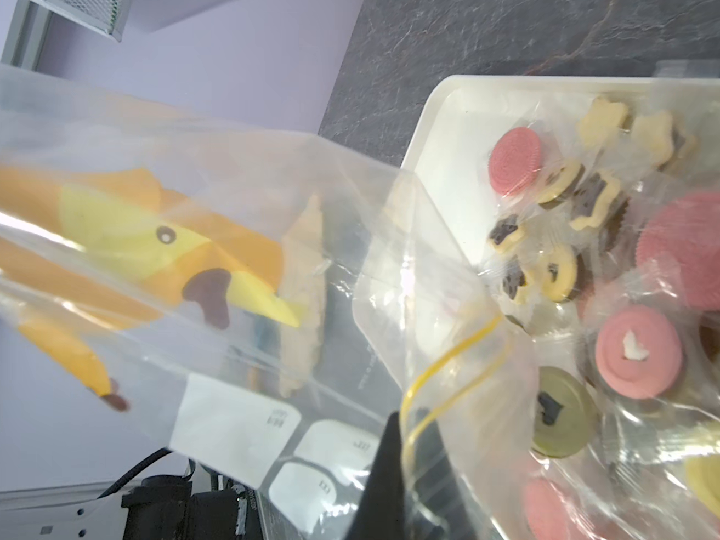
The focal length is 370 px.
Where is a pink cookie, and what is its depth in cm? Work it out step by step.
Pixel: (640, 346)
Opposite edges: (599, 372), (677, 333)
Apparent span = √((677 − 599)² + (372 − 333)²) = 87 px
True span ≈ 3.0 cm
Depth = focal length × true span / apparent span = 370 × 3.0 / 87 = 12.8 cm
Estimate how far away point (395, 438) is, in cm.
7.0
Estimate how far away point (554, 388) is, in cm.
15.5
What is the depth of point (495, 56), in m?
0.319
